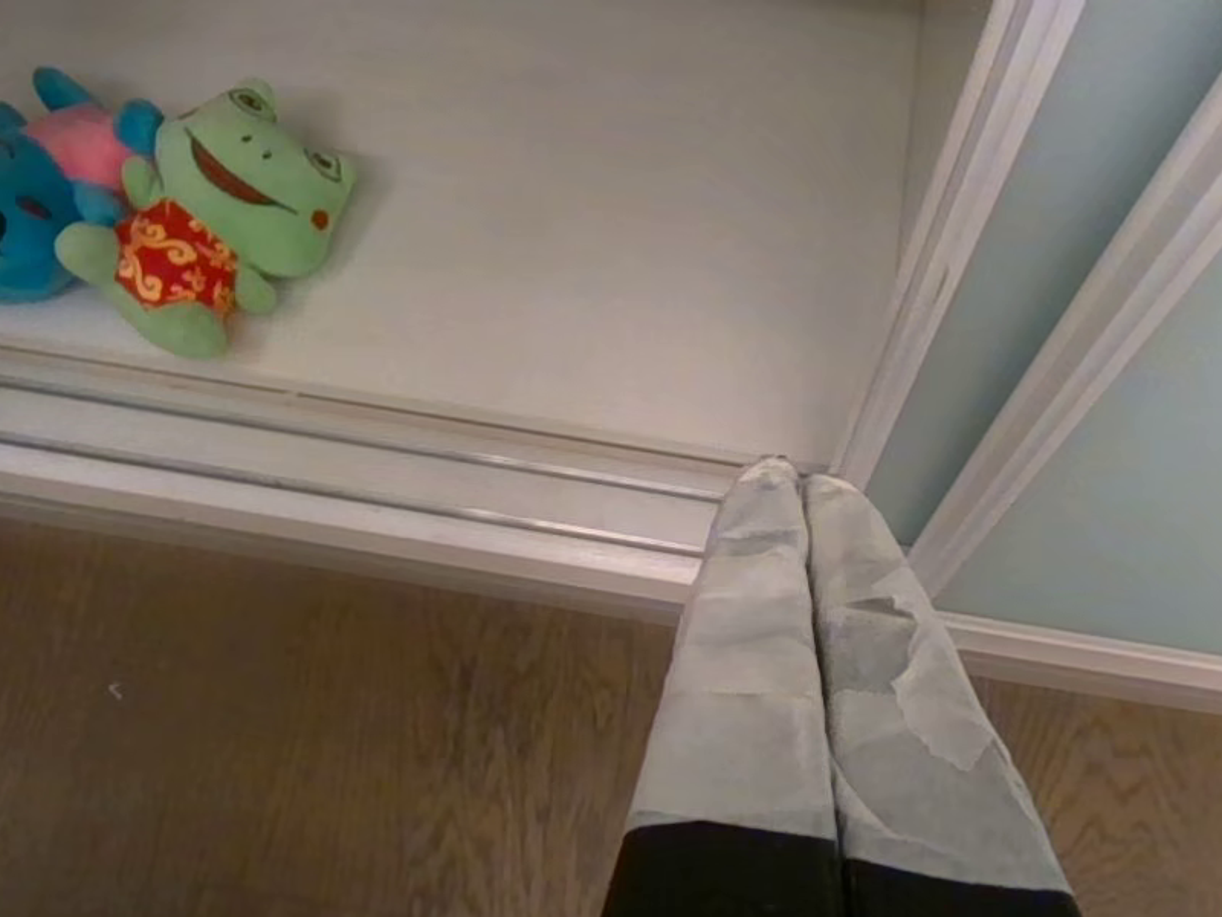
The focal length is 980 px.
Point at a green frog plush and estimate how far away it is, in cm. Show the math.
Position in the image: (242, 193)
Opposite edges: (123, 315), (294, 138)
Size in pixels = √((294 - 123)² + (315 - 138)²) = 246 px
Real size ≈ 17.2 cm
Depth = focal length × real size / size in pixels = 980 × 17.2 / 246 = 68.5 cm
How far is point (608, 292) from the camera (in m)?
0.76
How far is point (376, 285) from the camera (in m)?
0.75
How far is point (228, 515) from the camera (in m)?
0.71
